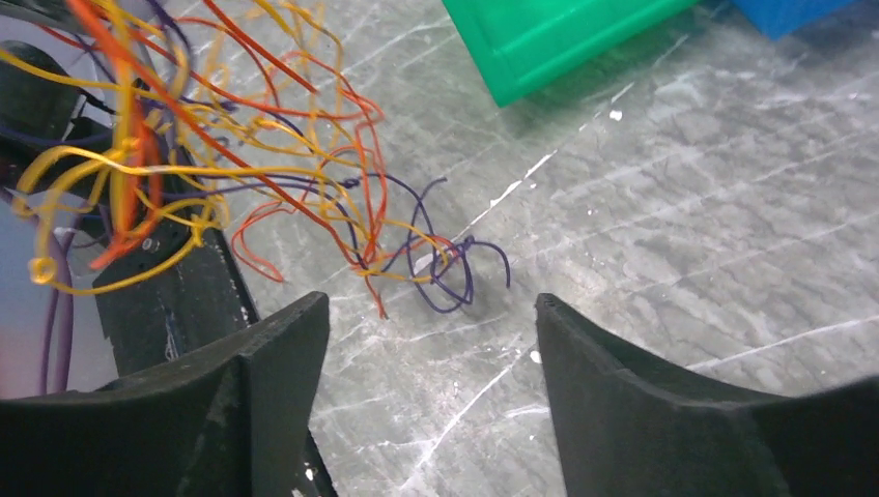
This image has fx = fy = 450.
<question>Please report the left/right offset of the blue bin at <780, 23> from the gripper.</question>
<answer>right: 156 millimeters</answer>
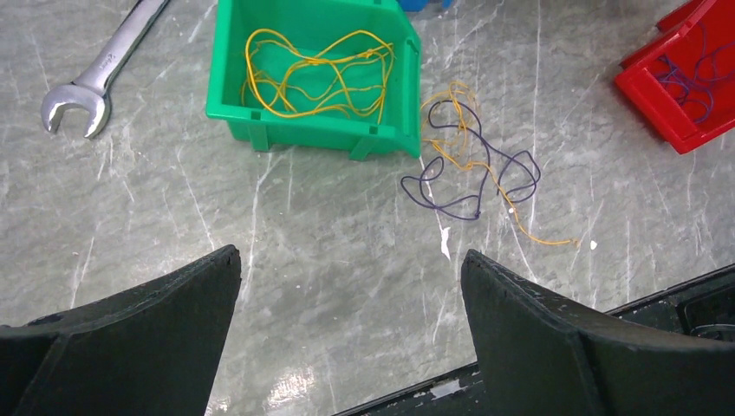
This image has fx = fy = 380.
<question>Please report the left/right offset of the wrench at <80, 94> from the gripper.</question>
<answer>left: 240 millimeters</answer>
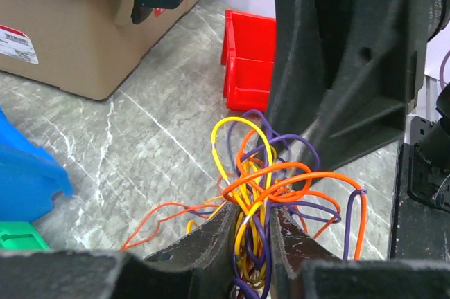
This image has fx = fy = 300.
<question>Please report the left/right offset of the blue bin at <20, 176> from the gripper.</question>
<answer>left: 184 millimeters</answer>
